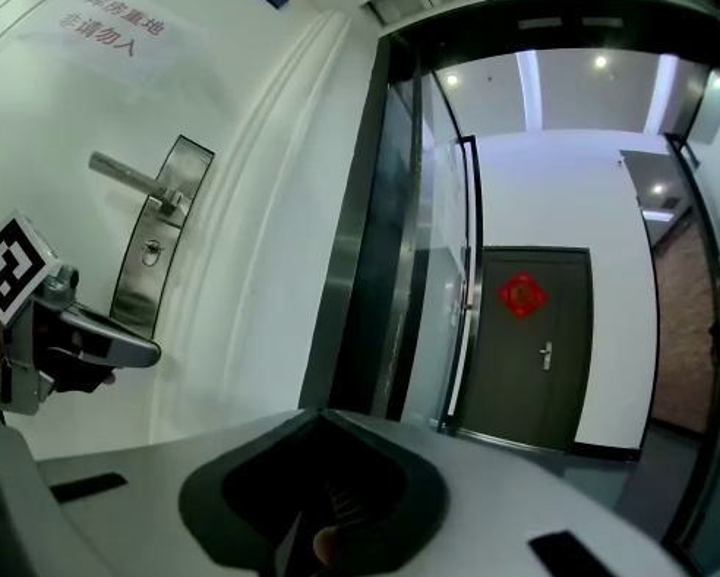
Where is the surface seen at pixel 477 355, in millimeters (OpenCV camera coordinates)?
(1493, 805, 2612)

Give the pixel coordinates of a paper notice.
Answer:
(128, 24)

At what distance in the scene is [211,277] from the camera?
28.5cm

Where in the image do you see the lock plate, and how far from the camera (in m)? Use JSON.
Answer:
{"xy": [151, 252], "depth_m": 0.231}

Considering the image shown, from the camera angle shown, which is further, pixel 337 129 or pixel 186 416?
pixel 337 129

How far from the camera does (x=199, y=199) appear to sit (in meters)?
0.289

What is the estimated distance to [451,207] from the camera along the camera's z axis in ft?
2.942

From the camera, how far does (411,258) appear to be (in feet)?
1.542

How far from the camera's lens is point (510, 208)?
2.895 metres

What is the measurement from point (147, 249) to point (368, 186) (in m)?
0.489

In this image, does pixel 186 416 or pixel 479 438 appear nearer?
pixel 186 416

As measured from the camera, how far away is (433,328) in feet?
2.299

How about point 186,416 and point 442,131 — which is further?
point 442,131

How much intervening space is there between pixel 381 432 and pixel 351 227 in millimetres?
491

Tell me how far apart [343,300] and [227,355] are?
0.851ft

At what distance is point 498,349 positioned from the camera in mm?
2509

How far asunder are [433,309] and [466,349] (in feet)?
1.843

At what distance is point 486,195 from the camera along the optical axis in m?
3.122

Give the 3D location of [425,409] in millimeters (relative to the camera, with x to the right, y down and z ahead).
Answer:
(238, 414, 710)
